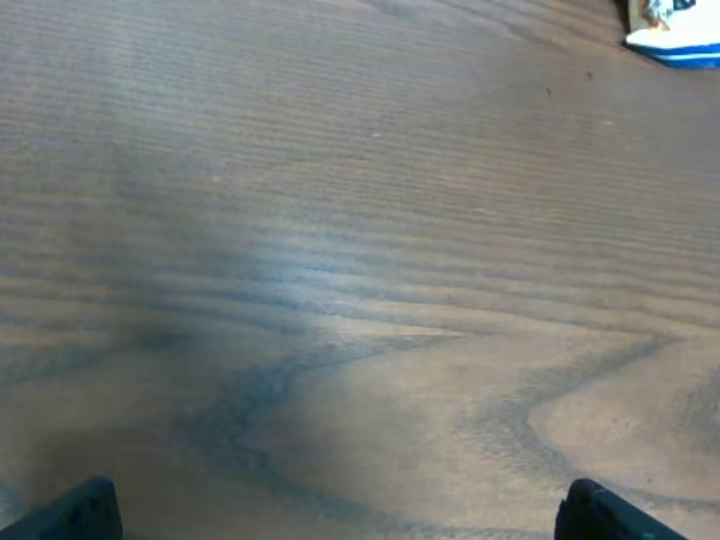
the packet left or right of hand - Right.
tool tip to the packet along axis - 0.308 metres.
Image-frame vertical shift to point the gripper at the packet - Up.
